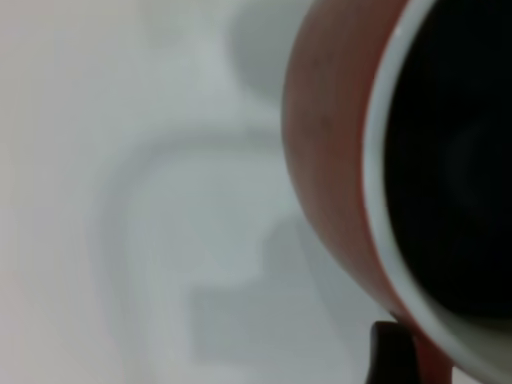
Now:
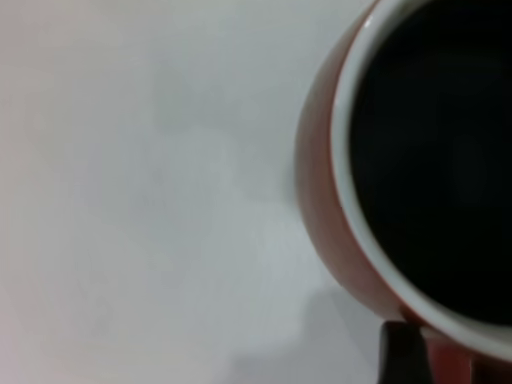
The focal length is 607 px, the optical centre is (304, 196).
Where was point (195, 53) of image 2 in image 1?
out of view
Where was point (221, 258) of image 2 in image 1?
out of view
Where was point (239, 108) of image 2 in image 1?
out of view
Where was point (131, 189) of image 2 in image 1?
out of view
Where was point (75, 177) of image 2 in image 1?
out of view
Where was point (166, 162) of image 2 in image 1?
out of view
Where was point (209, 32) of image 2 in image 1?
out of view
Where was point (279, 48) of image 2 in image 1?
out of view
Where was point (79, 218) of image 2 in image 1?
out of view
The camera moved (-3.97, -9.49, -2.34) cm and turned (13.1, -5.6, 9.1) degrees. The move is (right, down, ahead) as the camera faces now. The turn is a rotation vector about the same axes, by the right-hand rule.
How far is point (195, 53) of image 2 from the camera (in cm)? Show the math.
In image 1: out of view, so can't triangulate
Depth ≈ 21.9 cm
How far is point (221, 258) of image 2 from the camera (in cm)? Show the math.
In image 1: out of view, so can't triangulate
Depth ≈ 21.6 cm
